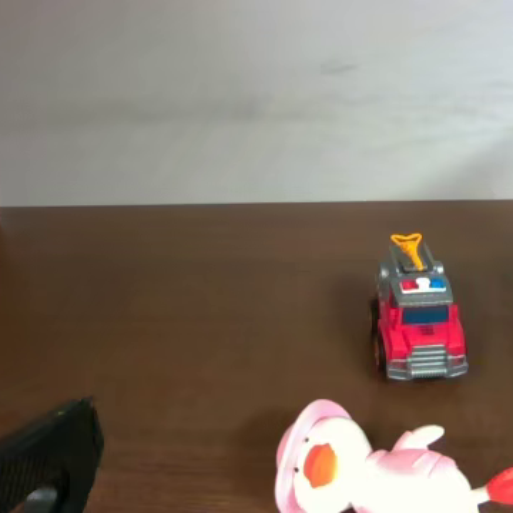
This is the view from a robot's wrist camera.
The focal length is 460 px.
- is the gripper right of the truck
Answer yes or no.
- No
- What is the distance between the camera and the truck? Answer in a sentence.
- I'd estimate 32.6cm.
